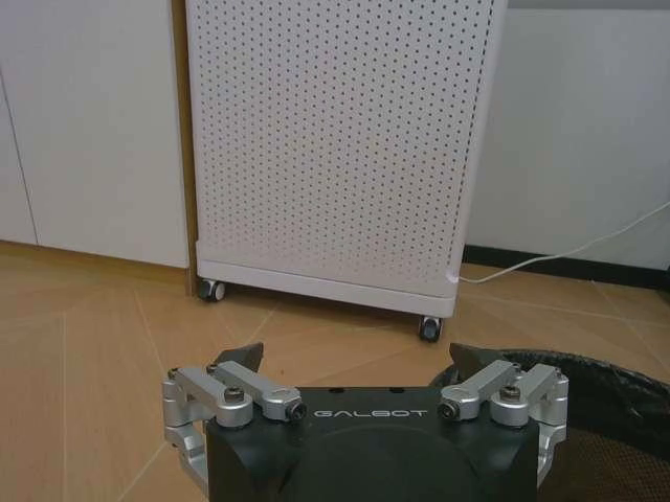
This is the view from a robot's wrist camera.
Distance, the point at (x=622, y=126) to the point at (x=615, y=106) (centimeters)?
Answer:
approx. 5.5 centimeters
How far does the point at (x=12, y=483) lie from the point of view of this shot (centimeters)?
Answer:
approx. 48.4 centimeters
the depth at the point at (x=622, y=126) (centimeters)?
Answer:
approx. 105.4 centimeters
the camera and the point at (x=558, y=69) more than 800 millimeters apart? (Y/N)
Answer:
Y
